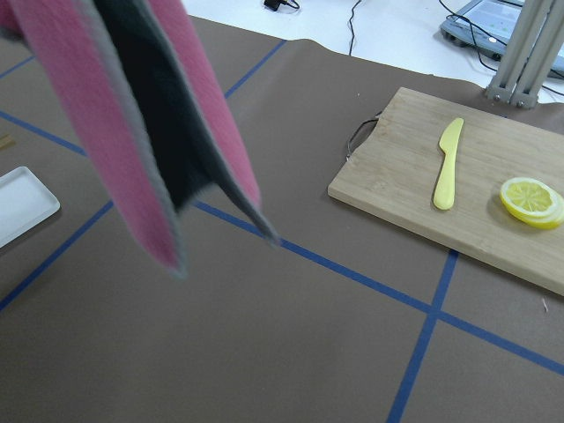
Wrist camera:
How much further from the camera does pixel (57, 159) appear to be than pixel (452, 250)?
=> ~12.9 cm
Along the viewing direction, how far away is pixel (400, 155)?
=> ~52.8 cm
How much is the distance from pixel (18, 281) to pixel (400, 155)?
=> ~47.7 cm
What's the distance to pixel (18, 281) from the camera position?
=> ~45.3 cm
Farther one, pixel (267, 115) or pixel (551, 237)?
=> Pixel (267, 115)
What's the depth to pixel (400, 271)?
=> ~43.7 cm
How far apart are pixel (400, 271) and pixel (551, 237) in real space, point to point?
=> ~16.6 cm
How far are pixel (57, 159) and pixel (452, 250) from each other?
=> ~53.8 cm
